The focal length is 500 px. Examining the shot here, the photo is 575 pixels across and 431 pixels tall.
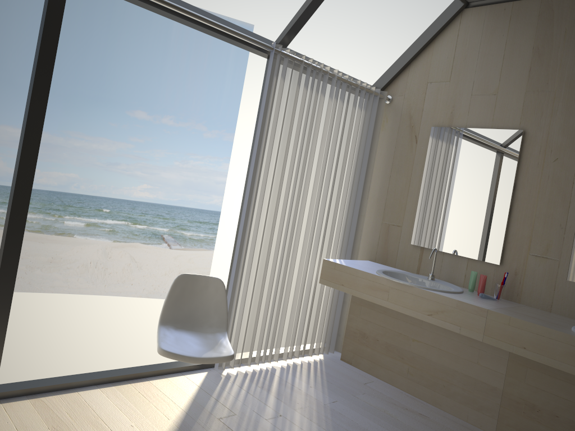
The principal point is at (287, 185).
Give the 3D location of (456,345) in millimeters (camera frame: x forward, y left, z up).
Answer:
(3157, -1075, -1015)

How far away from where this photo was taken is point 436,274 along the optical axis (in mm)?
3470

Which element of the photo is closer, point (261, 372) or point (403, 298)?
point (403, 298)

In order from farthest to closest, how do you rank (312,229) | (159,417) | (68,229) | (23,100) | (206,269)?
1. (206,269)
2. (68,229)
3. (23,100)
4. (312,229)
5. (159,417)

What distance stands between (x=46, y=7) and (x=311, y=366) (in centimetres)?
277

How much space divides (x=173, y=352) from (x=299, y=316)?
1.37 meters

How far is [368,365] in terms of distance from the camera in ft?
11.9

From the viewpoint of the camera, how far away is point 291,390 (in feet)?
10.0

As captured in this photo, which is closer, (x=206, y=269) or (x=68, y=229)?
(x=68, y=229)

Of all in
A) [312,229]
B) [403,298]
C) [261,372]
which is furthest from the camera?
[312,229]

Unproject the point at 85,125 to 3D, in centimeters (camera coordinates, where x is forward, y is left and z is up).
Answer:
(1219, 495, 146)

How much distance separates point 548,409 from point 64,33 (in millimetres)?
12243

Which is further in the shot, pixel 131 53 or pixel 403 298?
pixel 131 53

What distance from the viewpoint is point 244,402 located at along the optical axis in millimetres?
2782

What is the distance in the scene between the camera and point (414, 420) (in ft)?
9.65

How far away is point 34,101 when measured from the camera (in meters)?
2.31

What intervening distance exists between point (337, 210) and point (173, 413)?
177 cm

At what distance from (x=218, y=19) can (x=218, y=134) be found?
10.8 metres

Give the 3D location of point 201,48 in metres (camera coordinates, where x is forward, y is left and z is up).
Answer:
(13.34, 2.31, 3.68)

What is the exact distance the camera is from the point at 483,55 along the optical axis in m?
3.43

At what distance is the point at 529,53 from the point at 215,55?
36.8 feet

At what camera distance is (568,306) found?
2.86 metres

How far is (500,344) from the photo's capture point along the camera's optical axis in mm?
2582
